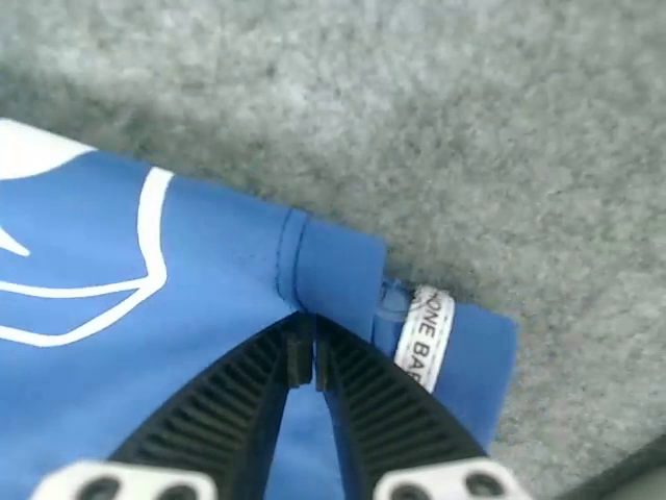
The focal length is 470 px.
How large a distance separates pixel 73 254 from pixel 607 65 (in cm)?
13.7

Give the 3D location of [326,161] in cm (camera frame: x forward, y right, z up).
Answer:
(12.6, -0.5, 2.4)

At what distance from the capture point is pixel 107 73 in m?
0.117

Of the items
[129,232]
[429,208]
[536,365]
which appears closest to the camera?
[129,232]

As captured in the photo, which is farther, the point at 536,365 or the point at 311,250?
the point at 536,365

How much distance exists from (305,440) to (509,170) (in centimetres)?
9.9

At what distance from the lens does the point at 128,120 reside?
12.2 cm

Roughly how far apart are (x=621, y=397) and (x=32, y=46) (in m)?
0.202

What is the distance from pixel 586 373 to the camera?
0.506 feet

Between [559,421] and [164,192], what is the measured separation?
148 millimetres

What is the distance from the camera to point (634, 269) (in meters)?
0.138

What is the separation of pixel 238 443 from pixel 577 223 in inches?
4.15

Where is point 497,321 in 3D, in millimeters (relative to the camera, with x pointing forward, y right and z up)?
(121, 40, -18)

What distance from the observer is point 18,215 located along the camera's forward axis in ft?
0.353

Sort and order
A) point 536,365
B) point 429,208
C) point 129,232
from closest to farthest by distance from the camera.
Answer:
point 129,232, point 429,208, point 536,365

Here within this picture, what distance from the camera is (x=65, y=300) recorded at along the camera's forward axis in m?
0.122

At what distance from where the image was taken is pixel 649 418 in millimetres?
162

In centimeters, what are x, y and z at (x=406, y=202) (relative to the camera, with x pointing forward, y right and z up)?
(13.0, 1.8, 1.3)

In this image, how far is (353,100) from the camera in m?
0.119

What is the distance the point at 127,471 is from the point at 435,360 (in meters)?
0.073

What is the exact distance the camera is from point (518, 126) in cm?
12.2

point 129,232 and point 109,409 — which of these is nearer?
point 129,232

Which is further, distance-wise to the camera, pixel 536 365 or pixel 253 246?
pixel 536 365
